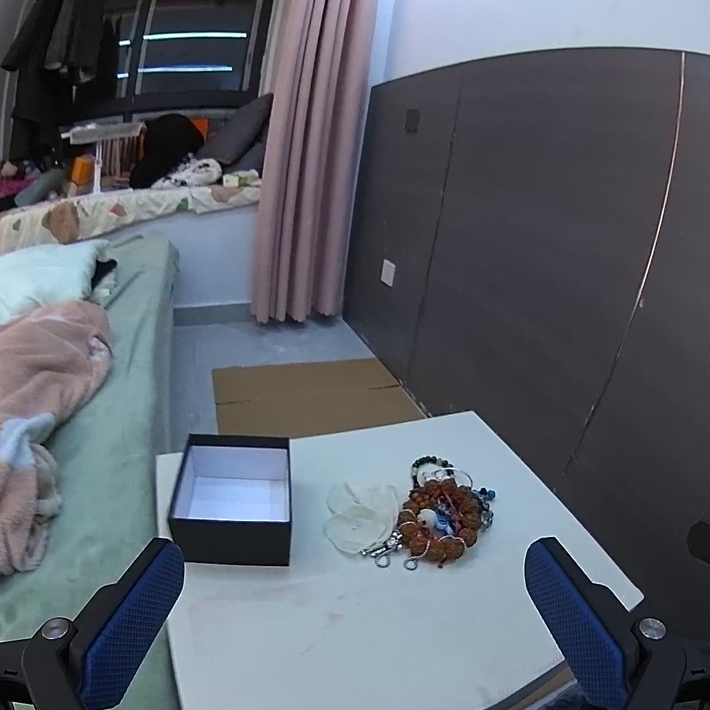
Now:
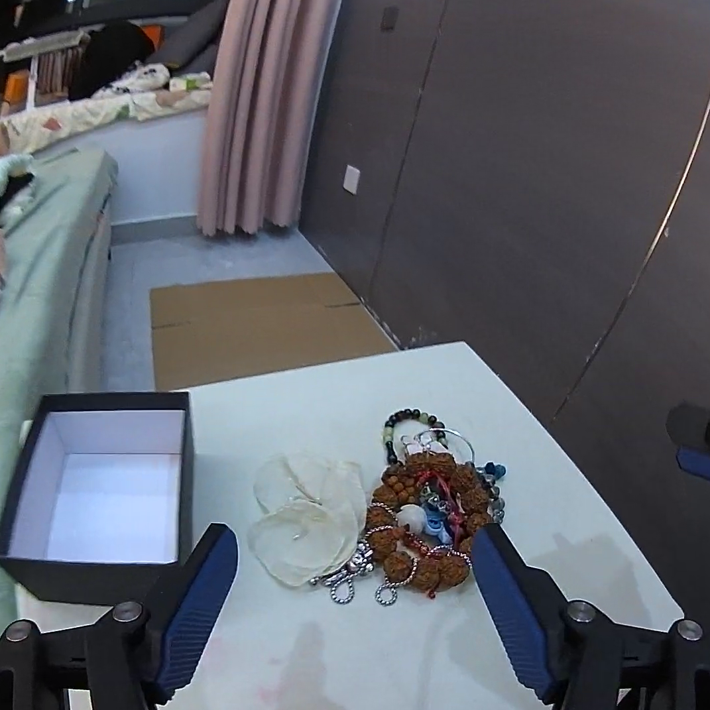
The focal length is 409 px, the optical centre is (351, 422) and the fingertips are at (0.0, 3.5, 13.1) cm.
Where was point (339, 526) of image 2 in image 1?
[381, 521]
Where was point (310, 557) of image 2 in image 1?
[363, 539]
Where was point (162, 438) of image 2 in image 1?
[267, 468]
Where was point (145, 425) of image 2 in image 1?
[257, 458]
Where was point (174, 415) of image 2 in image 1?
[279, 452]
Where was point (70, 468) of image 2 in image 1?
[198, 485]
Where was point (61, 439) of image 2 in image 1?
[194, 466]
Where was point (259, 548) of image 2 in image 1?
[330, 534]
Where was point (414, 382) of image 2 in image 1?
[432, 438]
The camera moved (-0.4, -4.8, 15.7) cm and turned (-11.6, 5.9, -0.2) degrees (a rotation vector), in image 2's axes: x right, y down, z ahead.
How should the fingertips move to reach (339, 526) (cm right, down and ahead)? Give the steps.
Match in image 1: (381, 521)
Lens distortion: small
Without the rotation = (381, 521) rotated by (11.6, -5.9, 0.2) degrees = (338, 436)
Disparity in y = 436 - 526 = -90 px
Pixels from centre = 436 - 422 = 14 px
Depth = (focal length * move down - pixels from centre * move ahead) / disparity = (409 * (-4.8) - 14 * 15.7) / (-90) = (-1963.2 - 219.8) / (-90) = -2183 / (-90) = 24.3 cm
Right of the camera ~ -0.8 cm
Down from the camera ~ 6.3 cm
Offset = (right, down, depth) - fingertips = (-0.8, 6.3, 24.3) - (0.0, 3.5, 13.1) = (-0.8, 2.8, 11.2) cm
Between the fingers? no
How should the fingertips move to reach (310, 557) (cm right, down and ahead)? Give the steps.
Match in image 1: (363, 539)
Lens distortion: small
Without the rotation = (363, 539) rotated by (11.6, -5.9, 0.2) degrees = (321, 453)
Disparity in y = 453 - 557 = -104 px
Pixels from centre = 453 - 422 = 31 px
Depth = (focal length * move down - pixels from centre * move ahead) / disparity = (409 * (-4.8) - 31 * 15.7) / (-104) = (-1963.2 - 486.7) / (-104) = -2449.9 / (-104) = 23.6 cm
Right of the camera ~ -2.5 cm
Down from the camera ~ 8.2 cm
Offset = (right, down, depth) - fingertips = (-2.5, 8.2, 23.6) - (0.0, 3.5, 13.1) = (-2.5, 4.7, 10.5) cm
Between the fingers? no
